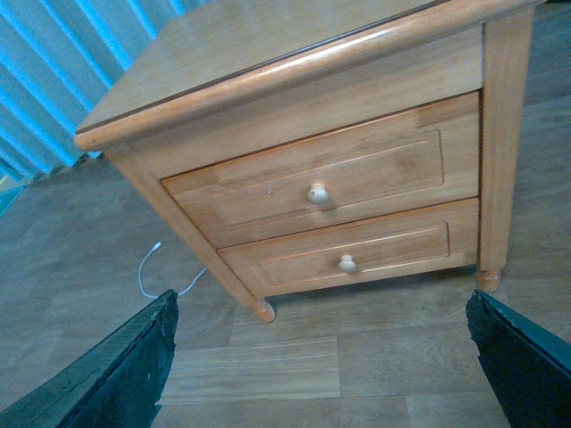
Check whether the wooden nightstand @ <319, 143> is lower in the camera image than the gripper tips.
no
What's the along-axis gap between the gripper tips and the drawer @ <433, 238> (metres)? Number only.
0.346
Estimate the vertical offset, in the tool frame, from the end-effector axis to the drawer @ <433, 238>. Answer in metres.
0.207 down
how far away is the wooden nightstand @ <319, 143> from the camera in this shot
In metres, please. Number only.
0.395
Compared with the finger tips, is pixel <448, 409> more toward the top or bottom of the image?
bottom
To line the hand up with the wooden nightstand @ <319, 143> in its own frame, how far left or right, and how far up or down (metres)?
0.028 right / 0.056 down
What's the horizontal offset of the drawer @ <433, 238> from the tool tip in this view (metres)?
0.200 right
